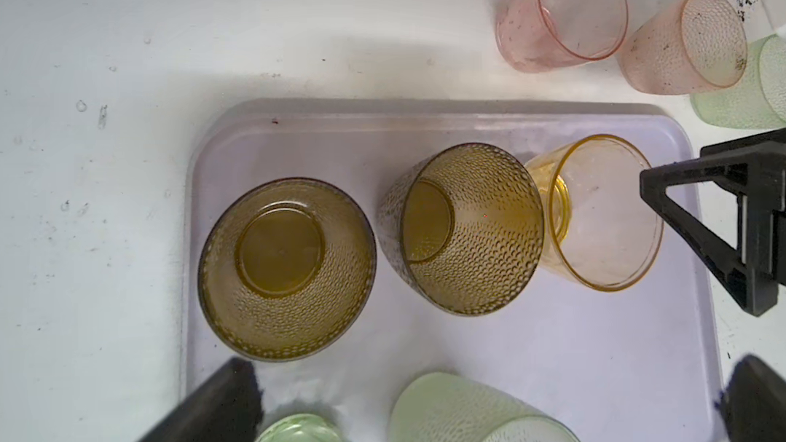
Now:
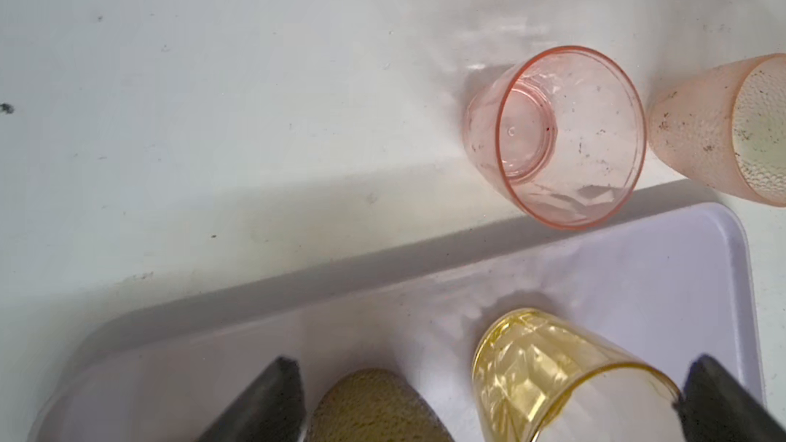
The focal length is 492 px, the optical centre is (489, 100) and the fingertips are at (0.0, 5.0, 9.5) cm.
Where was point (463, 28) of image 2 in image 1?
out of view
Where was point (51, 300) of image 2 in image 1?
[210, 75]
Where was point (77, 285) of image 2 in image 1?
[229, 70]
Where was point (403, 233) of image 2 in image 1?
[451, 91]
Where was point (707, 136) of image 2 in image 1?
[665, 40]
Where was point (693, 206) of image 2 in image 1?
[652, 117]
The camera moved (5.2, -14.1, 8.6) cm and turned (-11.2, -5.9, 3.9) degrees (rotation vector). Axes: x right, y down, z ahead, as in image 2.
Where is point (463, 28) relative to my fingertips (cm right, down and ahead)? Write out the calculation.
In image 1: out of view, so can't triangulate
Depth by eye ≈ 27.6 cm
Right of the camera ≈ -1.5 cm
Down from the camera ≈ -3.8 cm
Offset = (right, down, depth) - fingertips = (-1.5, -3.8, 27.6) - (0.0, 5.0, 9.5) = (-1.5, -8.8, 18.1) cm
Between the fingers? no
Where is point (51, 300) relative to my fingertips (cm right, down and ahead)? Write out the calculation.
In image 1: (210, 75)
Lens distortion: small
With the camera's turn undone = (210, 75) rotated by (11.2, 5.9, -3.9) degrees = (263, -3)
Parallax in y = -3 - 300 = -303 px
Pixels from centre = -3 - 100 = -103 px
Depth = (focal length × move down - pixels from centre × move ahead) / parallax = (492 × (-14.1) - (-103) × 8.6) / (-303) = (-6937.2 - (-885.8)) / (-303) = -6051.4 / (-303) = 20.0 cm
Right of the camera ≈ -17.9 cm
Down from the camera ≈ 7.6 cm
Offset = (right, down, depth) - fingertips = (-17.9, 7.6, 20.0) - (0.0, 5.0, 9.5) = (-17.9, 2.6, 10.5) cm
Between the fingers? no
